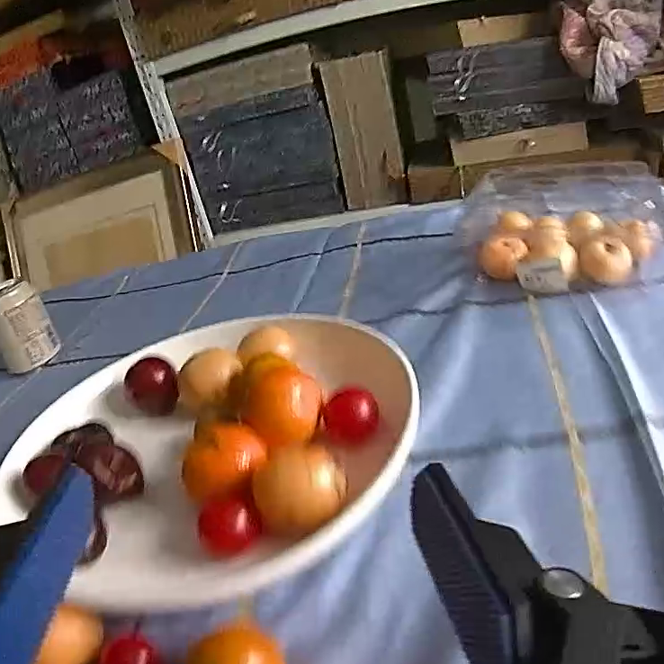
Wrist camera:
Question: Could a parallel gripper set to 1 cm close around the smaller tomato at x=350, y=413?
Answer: No.

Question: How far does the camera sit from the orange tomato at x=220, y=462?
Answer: The orange tomato at x=220, y=462 sits about 26.1 cm away.

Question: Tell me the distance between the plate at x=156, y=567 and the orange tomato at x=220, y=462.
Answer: Around 6.3 cm, point to point.

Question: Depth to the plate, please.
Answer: Approximately 25.4 cm.

